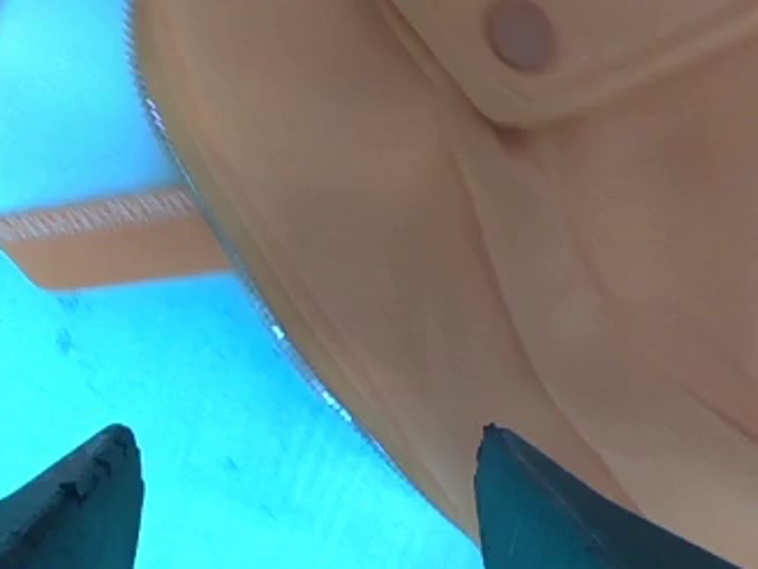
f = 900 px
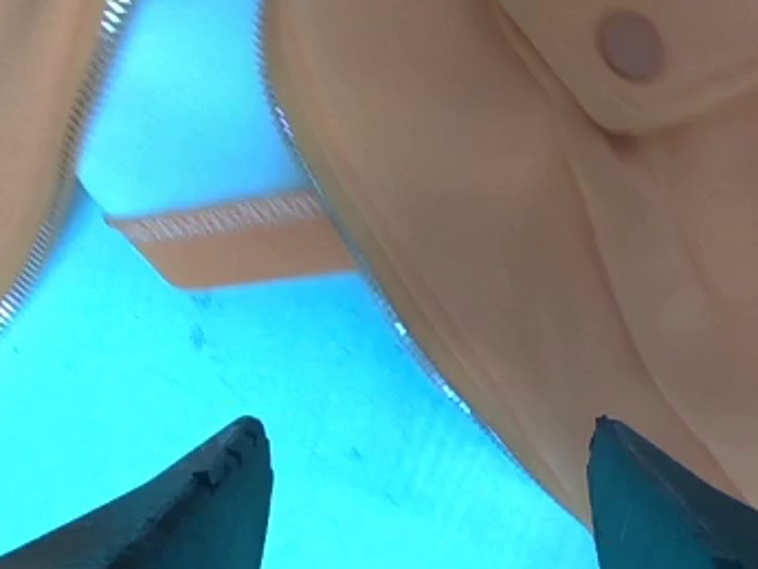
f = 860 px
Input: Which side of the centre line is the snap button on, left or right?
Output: right
